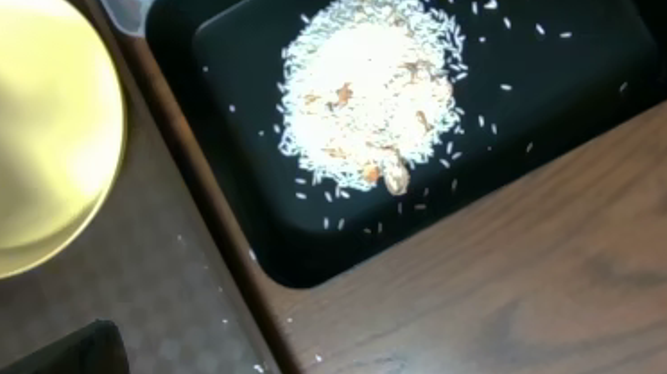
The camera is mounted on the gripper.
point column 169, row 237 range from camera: 38 cm
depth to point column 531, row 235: 33 cm
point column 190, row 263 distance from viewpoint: 37 cm
